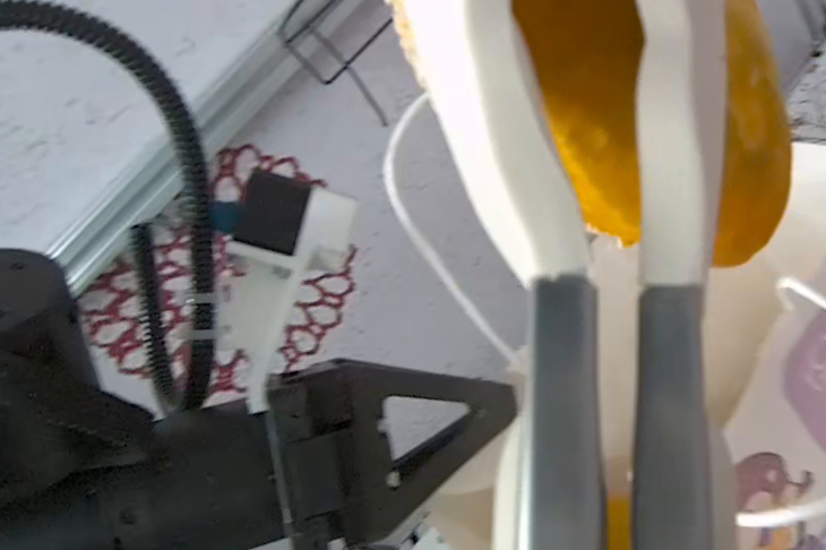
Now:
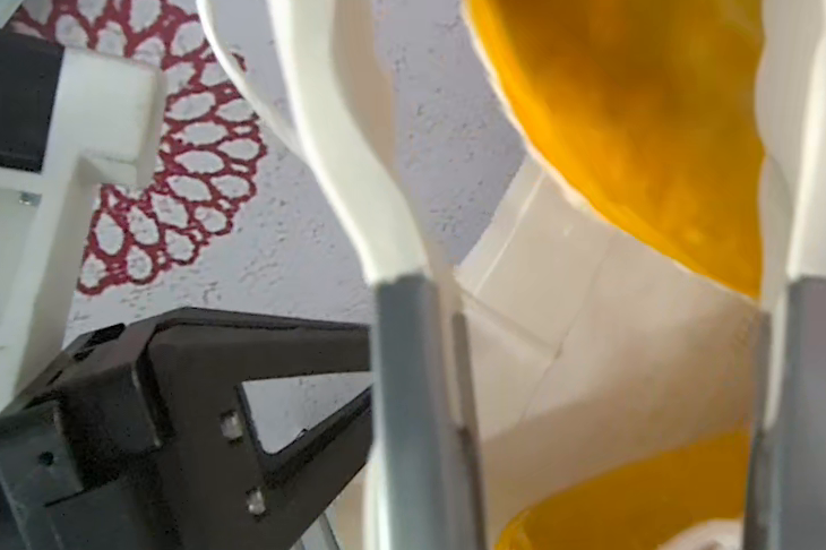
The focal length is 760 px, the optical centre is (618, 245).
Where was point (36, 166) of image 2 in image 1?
[290, 252]
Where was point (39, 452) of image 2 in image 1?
[290, 410]
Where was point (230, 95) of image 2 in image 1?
hidden
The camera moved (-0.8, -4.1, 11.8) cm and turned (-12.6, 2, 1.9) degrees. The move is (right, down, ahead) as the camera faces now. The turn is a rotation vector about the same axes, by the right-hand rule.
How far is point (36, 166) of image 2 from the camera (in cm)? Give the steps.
Same point in image 1: (290, 252)
Lens distortion: small
Corrected for the turn = (290, 252) rotated by (12.6, -2, -1.9) degrees = (248, 93)
Shift in x = 248 - 36 = 212 px
Pixels from centre = 248 - 618 = -370 px
Depth = (focal length * move right - pixels from centre * move ahead) / shift = (760 * (-0.8) - (-370) * 11.8) / 212 = (-608 - (-4366)) / 212 = 3758 / 212 = 17.7 cm
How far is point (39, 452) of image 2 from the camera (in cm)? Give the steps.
Same point in image 1: (290, 410)
Lens distortion: small, but non-square pixels can throw off triangulation
Depth by eye ~ 15.9 cm
